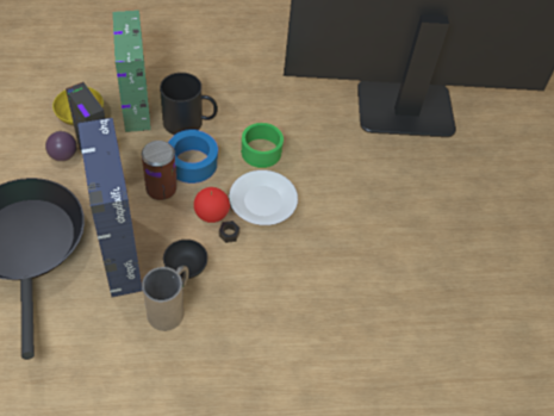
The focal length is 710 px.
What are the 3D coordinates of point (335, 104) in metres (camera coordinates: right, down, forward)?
(0.136, -0.245, 1.675)

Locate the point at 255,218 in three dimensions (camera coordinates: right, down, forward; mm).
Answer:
(-45, 22, 1450)

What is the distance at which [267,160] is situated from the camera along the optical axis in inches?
60.08

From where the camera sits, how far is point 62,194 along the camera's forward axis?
1.428 metres

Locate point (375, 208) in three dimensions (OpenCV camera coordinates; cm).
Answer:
(20.6, -0.1, 150.3)

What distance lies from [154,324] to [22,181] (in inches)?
16.60

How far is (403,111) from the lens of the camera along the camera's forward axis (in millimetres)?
1643

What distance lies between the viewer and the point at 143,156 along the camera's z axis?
1385 mm

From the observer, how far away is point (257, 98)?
1669 millimetres

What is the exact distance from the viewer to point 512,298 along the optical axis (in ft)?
4.589

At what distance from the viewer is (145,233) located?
56.09 inches

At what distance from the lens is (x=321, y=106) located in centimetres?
166.7

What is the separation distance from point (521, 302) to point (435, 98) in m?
0.539

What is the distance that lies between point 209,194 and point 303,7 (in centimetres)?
42.8

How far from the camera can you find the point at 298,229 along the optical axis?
4.780 ft
